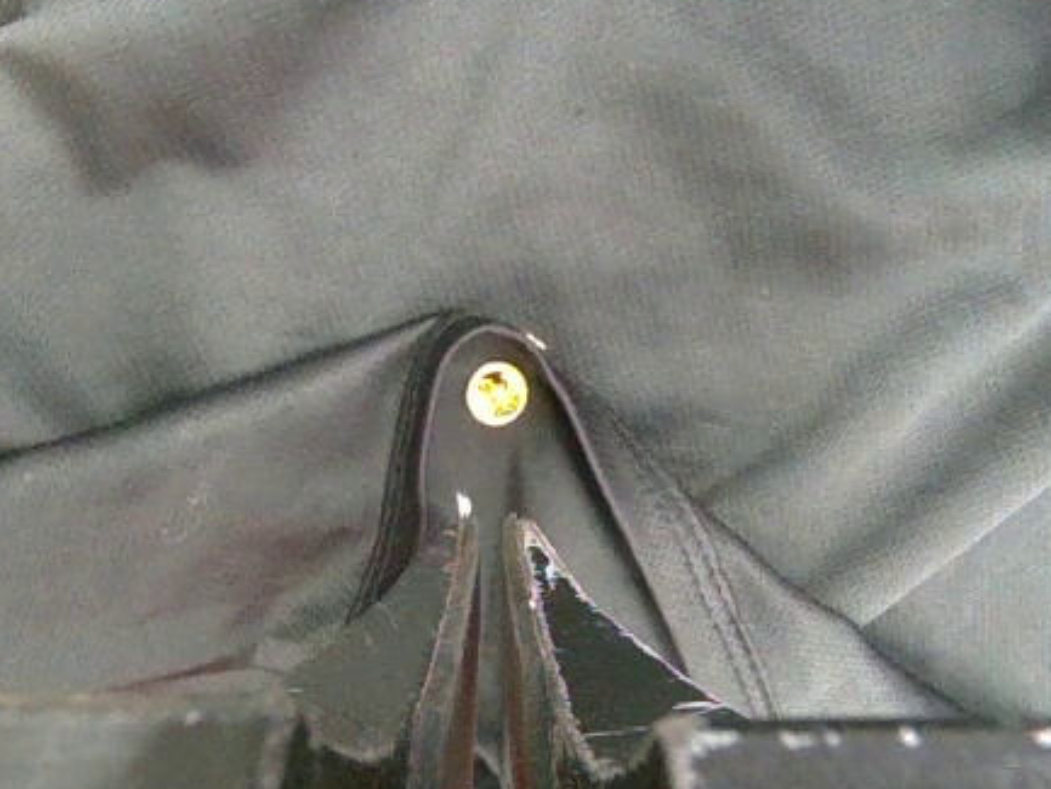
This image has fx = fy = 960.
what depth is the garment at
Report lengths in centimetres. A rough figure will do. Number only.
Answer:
17
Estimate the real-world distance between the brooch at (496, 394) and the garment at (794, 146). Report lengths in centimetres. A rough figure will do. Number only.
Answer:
7
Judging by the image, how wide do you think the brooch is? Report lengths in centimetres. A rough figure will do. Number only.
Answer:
1
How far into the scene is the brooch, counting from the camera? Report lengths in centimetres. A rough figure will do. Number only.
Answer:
17
